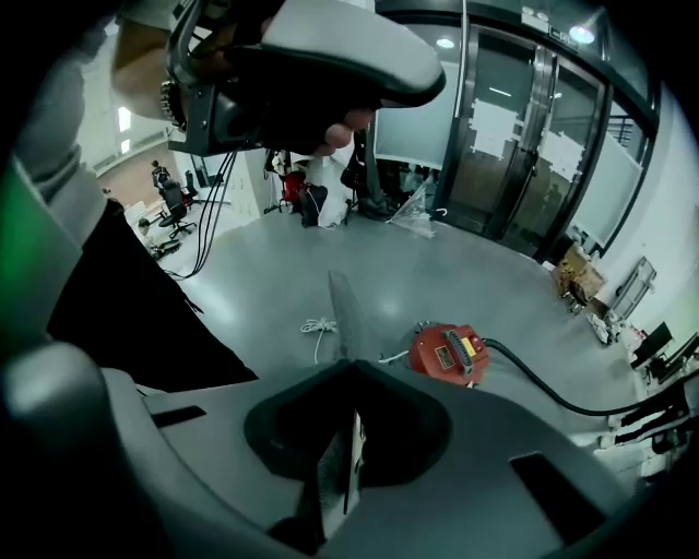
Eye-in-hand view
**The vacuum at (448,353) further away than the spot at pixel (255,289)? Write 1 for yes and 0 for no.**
0

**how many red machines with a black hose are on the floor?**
there's just one.

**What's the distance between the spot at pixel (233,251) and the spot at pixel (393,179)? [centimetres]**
227 cm

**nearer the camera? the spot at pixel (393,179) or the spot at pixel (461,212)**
The spot at pixel (461,212)

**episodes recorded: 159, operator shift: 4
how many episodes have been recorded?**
159 episodes have been recorded.

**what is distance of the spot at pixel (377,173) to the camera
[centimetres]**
158 cm

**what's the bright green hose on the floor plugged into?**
the hose is black, not green, and it runs to the red machine

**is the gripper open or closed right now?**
looks closed

